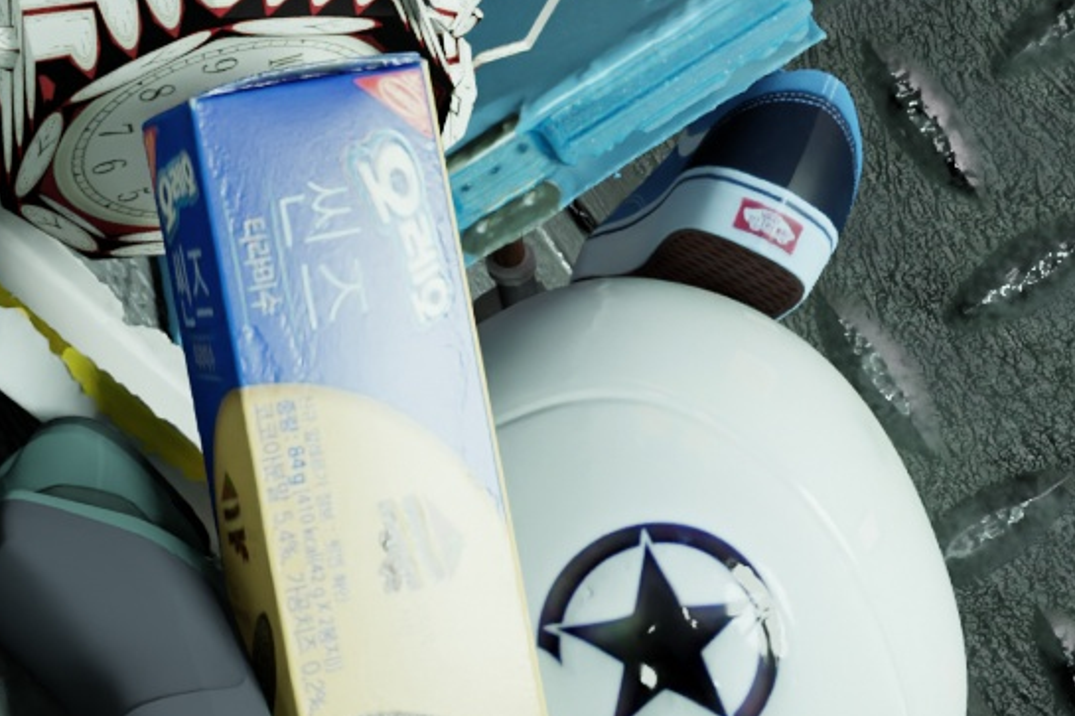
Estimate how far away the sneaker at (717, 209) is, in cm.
75.2
